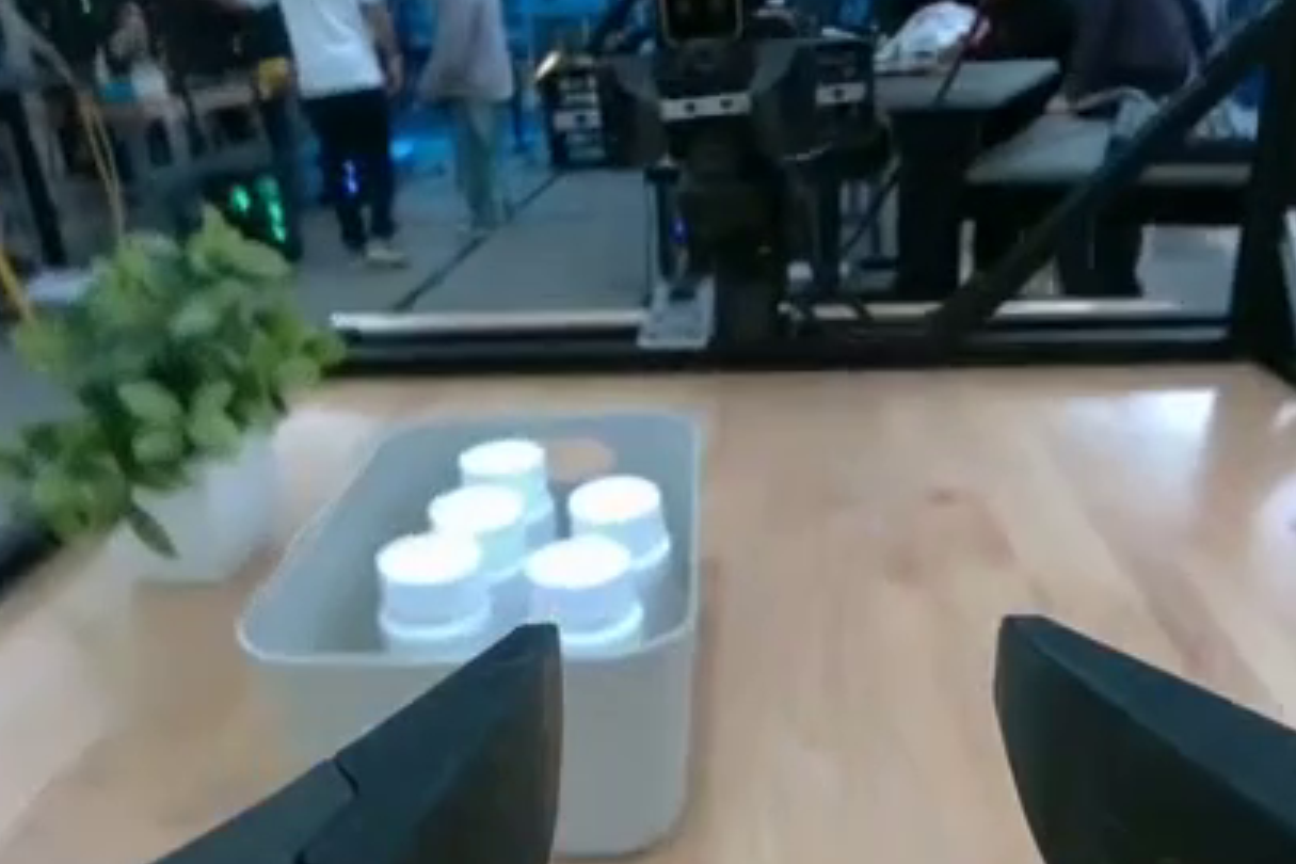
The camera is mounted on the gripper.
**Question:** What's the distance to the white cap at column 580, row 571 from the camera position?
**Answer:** 349 millimetres from the camera.

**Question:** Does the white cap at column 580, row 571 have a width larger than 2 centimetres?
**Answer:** Yes.

